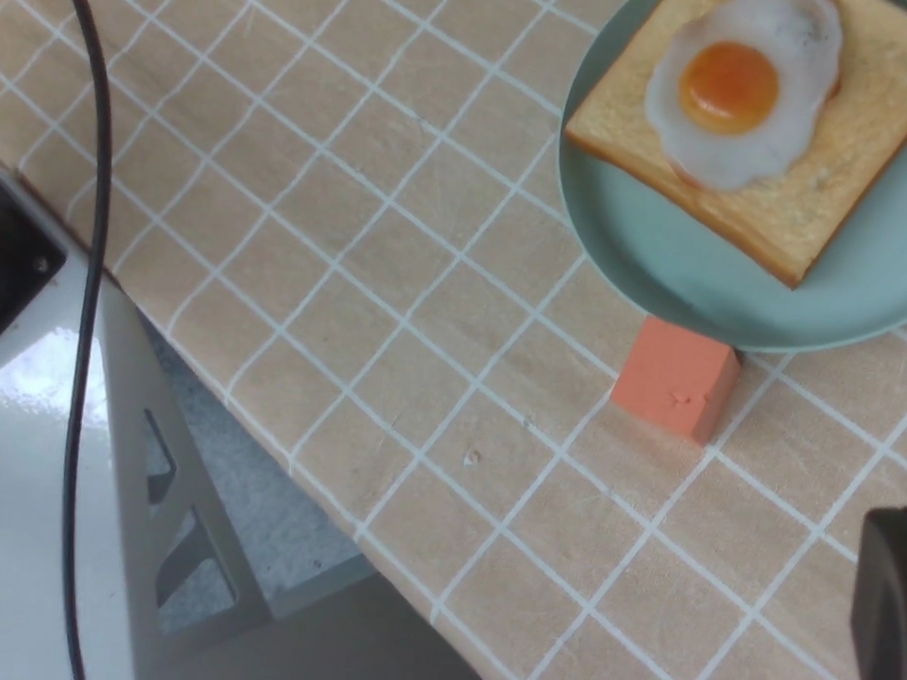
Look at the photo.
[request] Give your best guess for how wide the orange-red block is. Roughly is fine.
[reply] That'd be about 0.04 m.
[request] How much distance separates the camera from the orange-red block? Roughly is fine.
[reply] It's roughly 0.32 m from the lens.
